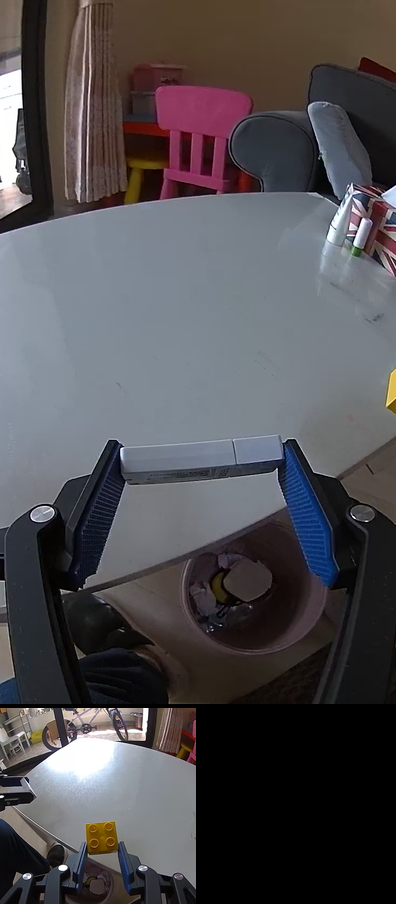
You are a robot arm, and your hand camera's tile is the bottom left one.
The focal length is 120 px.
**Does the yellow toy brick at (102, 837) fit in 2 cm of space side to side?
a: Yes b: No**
b

